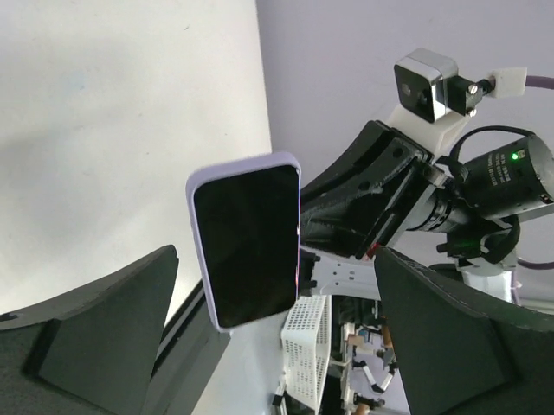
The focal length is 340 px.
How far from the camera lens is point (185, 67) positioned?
0.456 meters

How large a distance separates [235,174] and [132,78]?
0.246m

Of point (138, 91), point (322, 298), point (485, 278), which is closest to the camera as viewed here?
point (485, 278)

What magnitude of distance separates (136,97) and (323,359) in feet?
3.167

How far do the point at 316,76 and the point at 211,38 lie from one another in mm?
291

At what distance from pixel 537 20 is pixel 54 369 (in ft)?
2.616

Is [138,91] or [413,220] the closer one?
[413,220]

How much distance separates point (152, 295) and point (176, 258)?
31 millimetres

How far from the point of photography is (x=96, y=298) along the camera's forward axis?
87mm

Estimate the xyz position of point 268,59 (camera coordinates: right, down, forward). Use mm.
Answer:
(-24, -339, 744)

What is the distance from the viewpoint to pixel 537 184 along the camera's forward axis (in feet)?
0.801

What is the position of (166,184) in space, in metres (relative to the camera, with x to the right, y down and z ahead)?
(-0.145, -0.036, 0.435)

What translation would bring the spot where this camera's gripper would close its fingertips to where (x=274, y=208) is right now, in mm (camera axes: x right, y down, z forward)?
(-1, -20, 73)

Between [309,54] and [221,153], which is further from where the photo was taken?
[309,54]

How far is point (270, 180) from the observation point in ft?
0.692

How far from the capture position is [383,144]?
0.859 feet

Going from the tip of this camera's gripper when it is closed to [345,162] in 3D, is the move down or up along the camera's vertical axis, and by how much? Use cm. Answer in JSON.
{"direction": "up", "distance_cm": 5.7}

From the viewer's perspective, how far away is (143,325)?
11.0 cm

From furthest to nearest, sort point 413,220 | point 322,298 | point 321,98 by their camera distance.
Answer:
point 322,298
point 321,98
point 413,220

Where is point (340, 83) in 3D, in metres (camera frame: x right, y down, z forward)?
(0.131, -0.278, 0.726)

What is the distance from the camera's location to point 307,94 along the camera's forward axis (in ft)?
2.483

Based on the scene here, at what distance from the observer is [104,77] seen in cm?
33.0

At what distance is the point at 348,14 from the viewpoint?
66.3 centimetres

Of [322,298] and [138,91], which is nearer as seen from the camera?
[138,91]

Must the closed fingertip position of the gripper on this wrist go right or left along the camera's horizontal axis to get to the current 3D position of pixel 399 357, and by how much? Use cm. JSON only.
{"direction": "right", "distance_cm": 4.4}

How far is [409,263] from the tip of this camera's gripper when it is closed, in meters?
0.056
